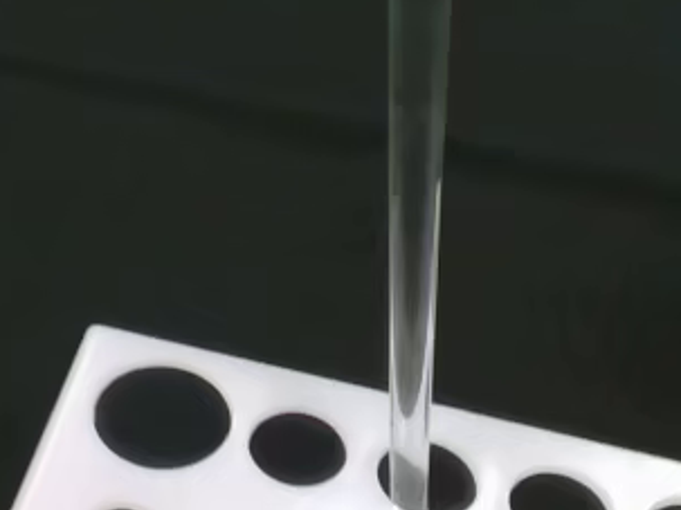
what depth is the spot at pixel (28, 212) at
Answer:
It's 46.3 centimetres away.
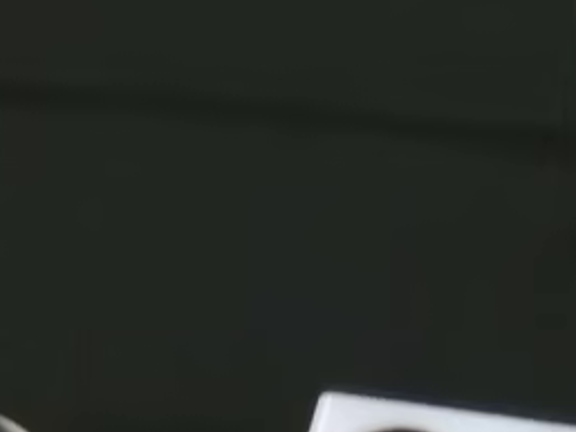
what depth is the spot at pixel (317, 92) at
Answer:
It's 54.9 centimetres away.
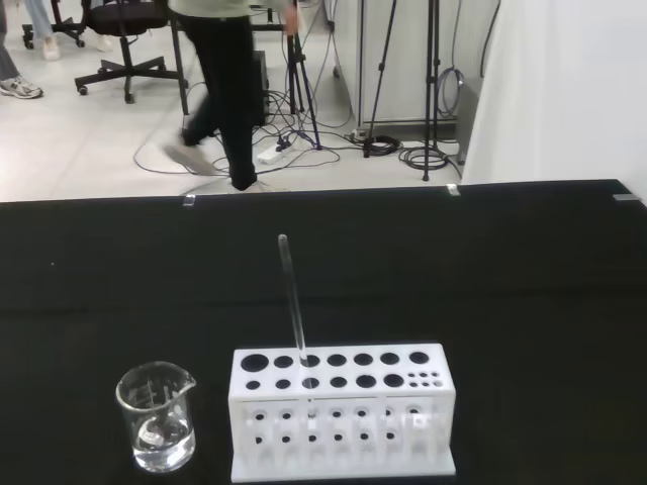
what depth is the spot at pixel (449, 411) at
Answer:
It's 63.0 centimetres away.
